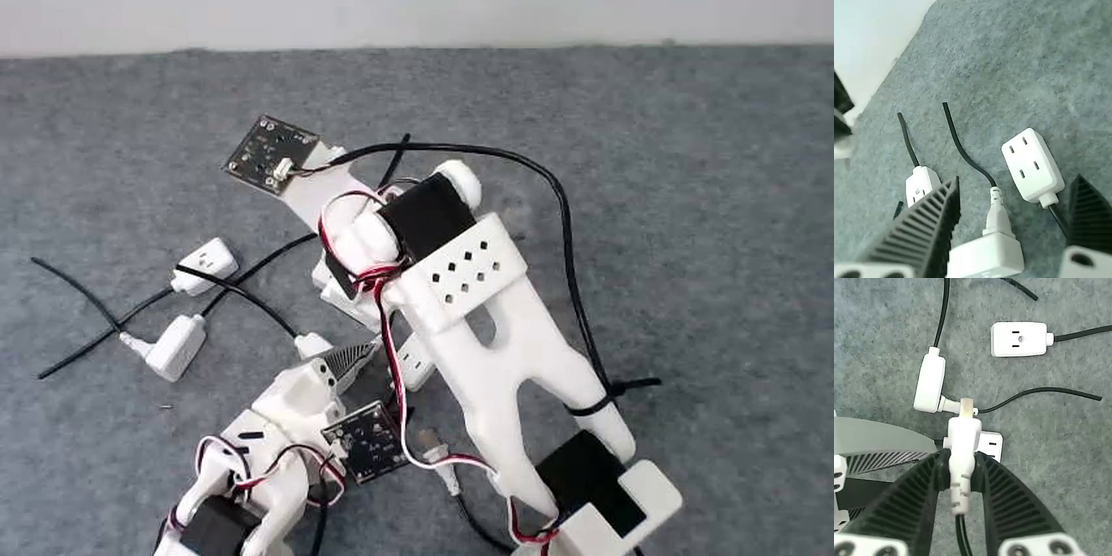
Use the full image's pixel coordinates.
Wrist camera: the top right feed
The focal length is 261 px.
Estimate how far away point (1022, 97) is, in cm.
24.1
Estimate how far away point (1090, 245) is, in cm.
8.5
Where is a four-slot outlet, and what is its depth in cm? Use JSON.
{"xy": [1031, 164], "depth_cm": 18.2}
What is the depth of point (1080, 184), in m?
0.12
